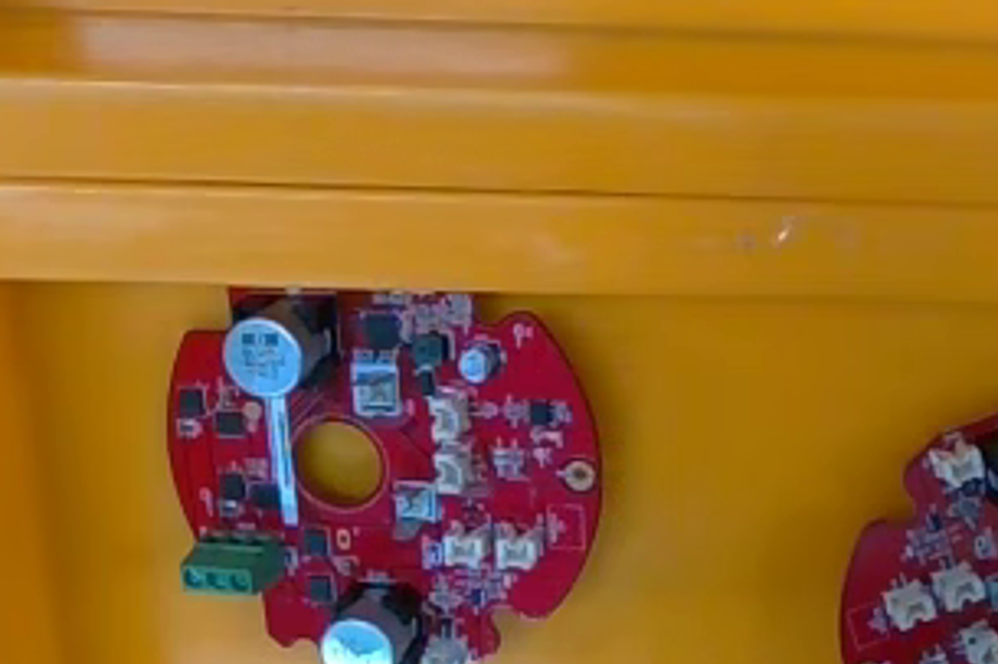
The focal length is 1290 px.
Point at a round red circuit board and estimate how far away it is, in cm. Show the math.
Position in the image: (482, 495)
Opposite edges: (178, 484), (600, 484)
Size in the image = 600 - 178 = 422 px
Real size ≈ 8.9 cm
Distance from the camera = focal length × real size / size in the image = 1290 × 8.9 / 422 = 27.2 cm
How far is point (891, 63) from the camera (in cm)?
23.2
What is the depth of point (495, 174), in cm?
18.8
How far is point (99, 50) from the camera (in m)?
0.211
